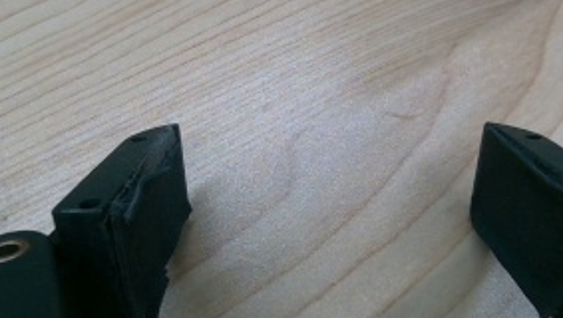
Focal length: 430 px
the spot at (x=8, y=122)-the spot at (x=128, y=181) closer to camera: the spot at (x=128, y=181)
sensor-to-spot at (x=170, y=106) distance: 4.8 inches
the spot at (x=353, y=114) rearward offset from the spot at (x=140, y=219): 1.7 inches
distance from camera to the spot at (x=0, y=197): 4.4 inches
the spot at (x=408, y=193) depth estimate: 4.2 inches
